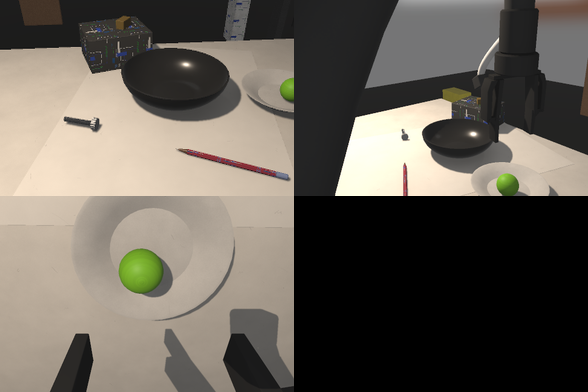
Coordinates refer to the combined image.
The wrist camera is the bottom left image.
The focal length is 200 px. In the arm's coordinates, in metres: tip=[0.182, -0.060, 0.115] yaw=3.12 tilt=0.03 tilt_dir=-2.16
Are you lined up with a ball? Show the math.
Ball: pixel (141, 271)
Spot straight below the gripper: (150, 274)
Gap right in the picture ≈ -0.007 m
Gap up in the picture ≈ 0.003 m
Picture right, in the arm's axes = (cos(yaw), sin(yaw)) = (cos(3.12), sin(3.12)) = (-1.000, 0.022)
Picture up, in the arm's axes = (-sin(yaw), cos(yaw)) = (-0.022, -1.000)
Move = gap right * picture right + gap up * picture up = -0.007 * (-1.000, 0.022) + 0.003 * (-0.022, -1.000) = (0.007, -0.003) m
New position = tip + move = (0.182, -0.060) + (0.007, -0.003) = (0.189, -0.063) m
Length of the move = sqrt(0.007^2 + (-0.003)^2) = 0.008 m
Lined up (within 0.02 m)? 0.008 < 0.02, so yes
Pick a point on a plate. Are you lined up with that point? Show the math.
Plate: pixel (159, 226)
Spot straight below the gripper: (150, 274)
Gap right in the picture ≈ 0.009 m
Gap up in the picture ≈ 0.028 m
Picture right, in the arm's axes = (cos(yaw), sin(yaw)) = (cos(3.12), sin(3.12)) = (-1.000, 0.022)
Picture up, in the arm's axes = (-sin(yaw), cos(yaw)) = (-0.022, -1.000)
Move = gap right * picture right + gap up * picture up = 0.009 * (-1.000, 0.022) + 0.028 * (-0.022, -1.000) = (-0.010, -0.028) m
New position = tip + move = (0.182, -0.060) + (-0.010, -0.028) = (0.172, -0.088) m
Length of the move = sqrt((-0.010)^2 + (-0.028)^2) = 0.030 m
Lined up (within 0.02 m)? 0.030 >= 0.02, so no
